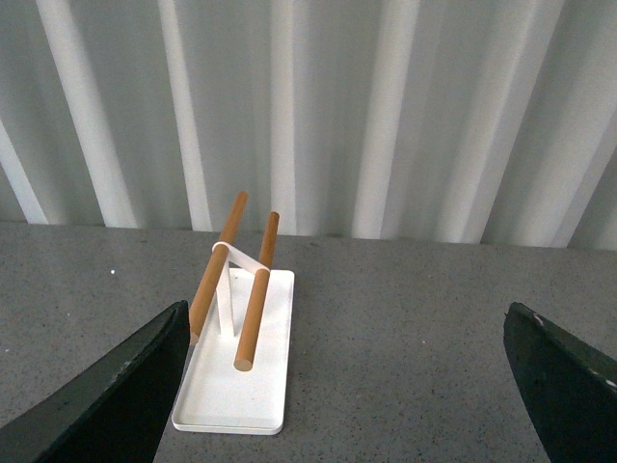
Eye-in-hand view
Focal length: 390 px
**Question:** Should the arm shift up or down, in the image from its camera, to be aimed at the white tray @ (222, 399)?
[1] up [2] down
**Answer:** [2]

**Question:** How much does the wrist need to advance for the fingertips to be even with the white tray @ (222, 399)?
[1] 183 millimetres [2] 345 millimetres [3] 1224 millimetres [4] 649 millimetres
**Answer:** [1]

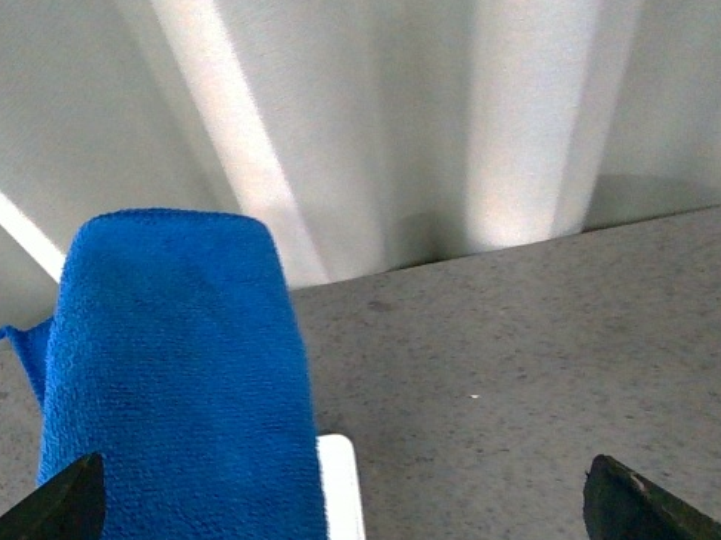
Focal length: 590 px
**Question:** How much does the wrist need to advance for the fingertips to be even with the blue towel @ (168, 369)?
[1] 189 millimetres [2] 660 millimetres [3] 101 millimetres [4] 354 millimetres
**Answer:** [3]

